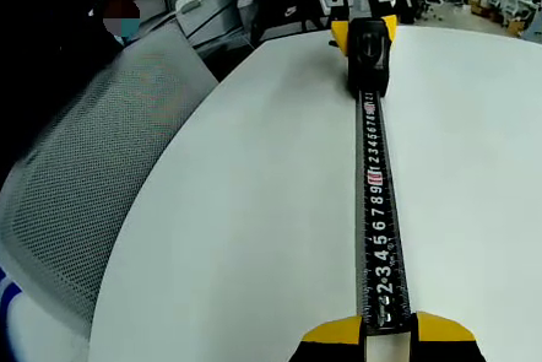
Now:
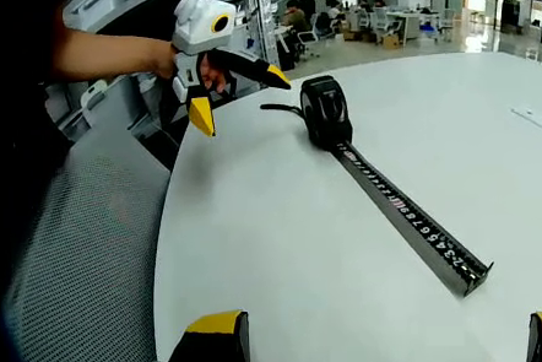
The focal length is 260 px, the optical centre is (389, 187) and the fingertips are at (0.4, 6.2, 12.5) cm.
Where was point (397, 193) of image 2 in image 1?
[385, 166]
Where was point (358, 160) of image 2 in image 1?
[375, 115]
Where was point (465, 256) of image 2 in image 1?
[397, 287]
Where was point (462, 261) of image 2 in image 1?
[390, 291]
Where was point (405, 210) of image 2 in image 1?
[376, 190]
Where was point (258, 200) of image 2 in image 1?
[263, 129]
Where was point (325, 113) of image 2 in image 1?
[360, 55]
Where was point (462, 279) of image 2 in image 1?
[370, 312]
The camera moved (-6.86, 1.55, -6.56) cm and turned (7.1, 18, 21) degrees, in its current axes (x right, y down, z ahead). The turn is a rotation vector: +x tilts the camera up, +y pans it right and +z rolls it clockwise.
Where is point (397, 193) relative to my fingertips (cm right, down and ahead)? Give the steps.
Same point in image 1: (385, 166)
Lens distortion: small
Corrected for the turn = (385, 166) rotated by (-7.1, -18, -21) degrees = (300, 216)
Disparity in x = 300 − 397 = -97 px
Pixels from centre = 300 − 389 = -89 px
Depth = (focal length × move right − pixels from centre × move ahead) ÷ disparity = (260 × (-6.86) − (-89) × (-6.56)) ÷ (-97) = (-1783.6 − 583.84) ÷ (-97) = -2367.44 ÷ (-97) = 24.4 cm
Right of the camera = (x − centre x) × depth ÷ focal length = (397 − 389) × 24.4 ÷ 260 = 0.8 cm
Down from the camera = (y − centre y) × depth ÷ focal length = (193 − 187) × 24.4 ÷ 260 = 0.6 cm
From the fingertips = (right, down, depth) − fingertips = (0.8, 0.6, 24.4) − (0.4, 6.2, 12.5) = (0.4, -5.6, 11.9) cm
Between the fingers? no
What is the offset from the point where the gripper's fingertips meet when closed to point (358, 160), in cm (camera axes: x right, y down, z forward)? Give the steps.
Same point in image 1: (375, 115)
Lens distortion: small
Corrected for the turn = (375, 115) rotated by (-7.1, -18, -21) degrees = (271, 170)
Disparity in x = 271 − 358 = -87 px
Pixels from centre = 271 − 389 = -118 px
Depth = (focal length × move right − pixels from centre × move ahead) ÷ disparity = (260 × (-6.86) − (-118) × (-6.56)) ÷ (-87) = (-1783.6 − 774.08) ÷ (-87) = -2557.68 ÷ (-87) = 29.4 cm
Right of the camera = (x − centre x) × depth ÷ focal length = (358 − 389) × 29.4 ÷ 260 = -3.5 cm
Down from the camera = (y − centre y) × depth ÷ focal length = (160 − 187) × 29.4 ÷ 260 = -3.1 cm
From the fingertips = (right, down, depth) − fingertips = (-3.5, -3.1, 29.4) − (0.4, 6.2, 12.5) = (-3.9, -9.3, 16.9) cm
Between the fingers? no
